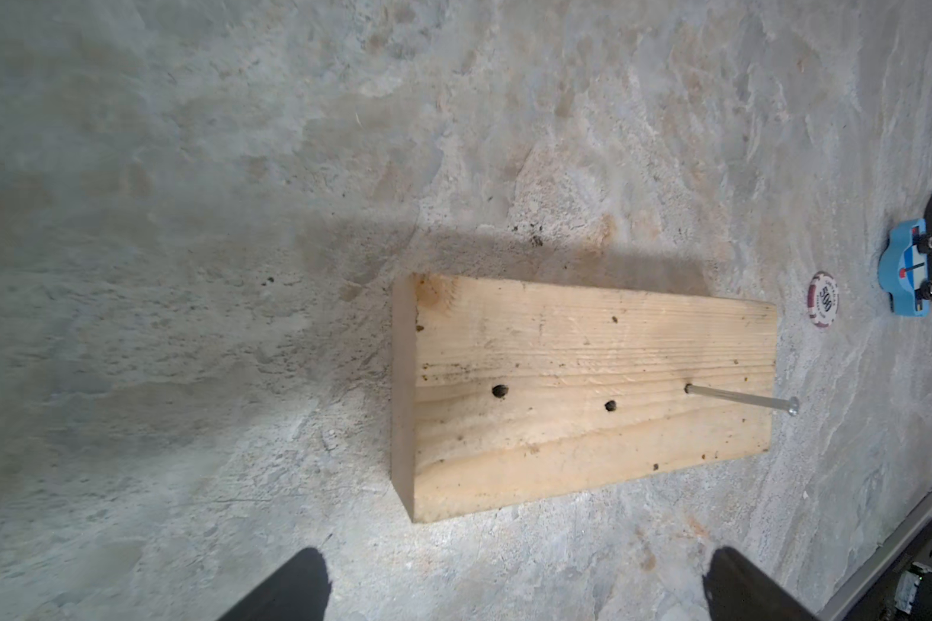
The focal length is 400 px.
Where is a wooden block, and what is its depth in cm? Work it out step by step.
Position in the image: (592, 356)
Edge pixels: (584, 288), (584, 489)
Span in pixels = 489 - 288 = 201 px
True span: about 7.5 cm
Distance from the camera = focal length * true span / span in pixels = 400 * 7.5 / 201 = 14.9 cm
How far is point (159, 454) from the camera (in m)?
0.13
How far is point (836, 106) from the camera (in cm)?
30.7
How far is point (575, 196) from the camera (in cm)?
19.9
